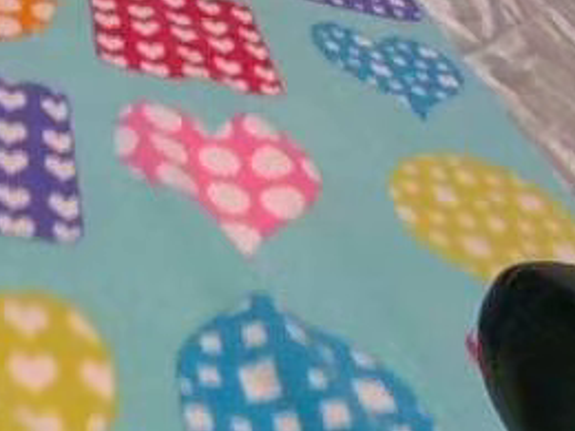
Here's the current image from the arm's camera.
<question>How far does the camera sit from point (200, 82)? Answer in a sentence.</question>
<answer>The z-distance from the camera to point (200, 82) is 602 millimetres.</answer>
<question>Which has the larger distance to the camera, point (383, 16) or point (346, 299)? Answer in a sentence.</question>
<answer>Given point (383, 16) and point (346, 299), the farther one from the lens is point (383, 16).</answer>
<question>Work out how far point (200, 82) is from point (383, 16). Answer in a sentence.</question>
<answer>Point (200, 82) and point (383, 16) sit about 263 millimetres from each other.</answer>
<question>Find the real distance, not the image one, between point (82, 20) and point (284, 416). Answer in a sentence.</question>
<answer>The segment joining point (82, 20) and point (284, 416) has a length of 343 millimetres.</answer>
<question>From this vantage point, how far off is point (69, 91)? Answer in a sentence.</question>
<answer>Looking through the camera, point (69, 91) is about 539 millimetres away.</answer>
